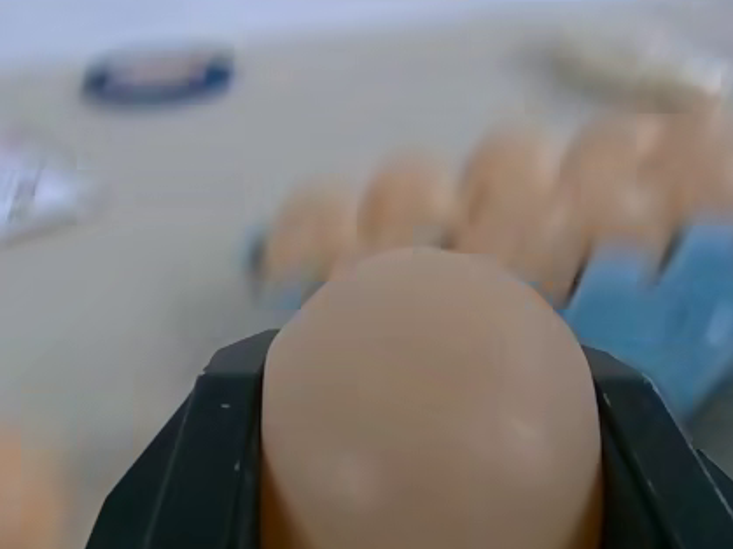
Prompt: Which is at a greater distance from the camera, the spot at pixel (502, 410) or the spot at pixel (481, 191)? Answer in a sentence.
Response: The farther one is the spot at pixel (481, 191).

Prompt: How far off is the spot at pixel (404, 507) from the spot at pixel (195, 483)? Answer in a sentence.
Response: I get 1.9 cm.

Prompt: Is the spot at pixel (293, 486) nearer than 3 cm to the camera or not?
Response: no

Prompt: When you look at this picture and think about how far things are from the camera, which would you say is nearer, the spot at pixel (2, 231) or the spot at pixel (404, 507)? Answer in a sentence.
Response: The spot at pixel (404, 507) is closer to the camera.

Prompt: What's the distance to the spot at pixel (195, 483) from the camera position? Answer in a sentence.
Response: The spot at pixel (195, 483) sits about 6.2 cm away.

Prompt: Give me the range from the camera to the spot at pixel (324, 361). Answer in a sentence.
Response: I'd estimate 7.2 cm.

